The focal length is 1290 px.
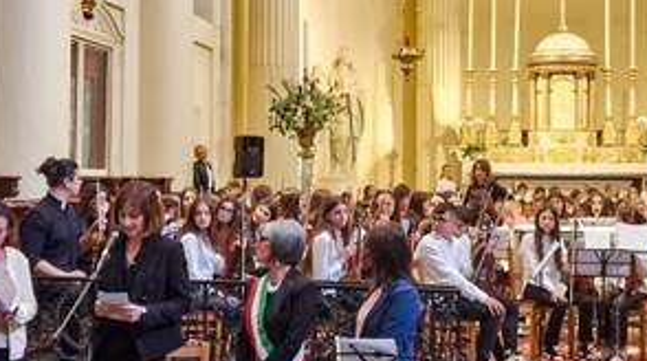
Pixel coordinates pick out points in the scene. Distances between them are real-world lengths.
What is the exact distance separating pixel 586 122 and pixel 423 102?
10.9 feet

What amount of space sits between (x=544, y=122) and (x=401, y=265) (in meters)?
17.7

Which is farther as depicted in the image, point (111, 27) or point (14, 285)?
point (111, 27)

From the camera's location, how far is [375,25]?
84.6 ft

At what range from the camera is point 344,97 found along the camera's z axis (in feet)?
79.7

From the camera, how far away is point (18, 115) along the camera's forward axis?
1317 cm

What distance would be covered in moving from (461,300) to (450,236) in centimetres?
53

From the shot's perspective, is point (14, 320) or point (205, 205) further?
point (205, 205)

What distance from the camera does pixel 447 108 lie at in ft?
82.1

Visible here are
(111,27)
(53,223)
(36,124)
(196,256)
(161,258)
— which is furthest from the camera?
(111,27)

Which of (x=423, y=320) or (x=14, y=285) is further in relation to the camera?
(x=423, y=320)

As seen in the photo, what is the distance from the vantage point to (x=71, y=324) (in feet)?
31.7

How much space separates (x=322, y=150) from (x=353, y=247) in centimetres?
1228

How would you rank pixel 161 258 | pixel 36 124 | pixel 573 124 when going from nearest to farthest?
1. pixel 161 258
2. pixel 36 124
3. pixel 573 124

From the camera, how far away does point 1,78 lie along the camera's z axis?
13.2 meters

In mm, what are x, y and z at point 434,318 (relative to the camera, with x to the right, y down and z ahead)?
(763, 941, 8890)

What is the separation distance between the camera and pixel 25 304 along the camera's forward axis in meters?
6.75

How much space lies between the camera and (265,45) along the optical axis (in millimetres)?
21462

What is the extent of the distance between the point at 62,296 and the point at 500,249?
4382 millimetres

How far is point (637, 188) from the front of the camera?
22397 mm

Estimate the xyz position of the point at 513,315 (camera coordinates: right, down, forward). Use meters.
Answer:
(1.56, 1.11, 10.59)

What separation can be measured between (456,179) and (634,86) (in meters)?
4.60

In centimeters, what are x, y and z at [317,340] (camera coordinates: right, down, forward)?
(-4, 112, 919)
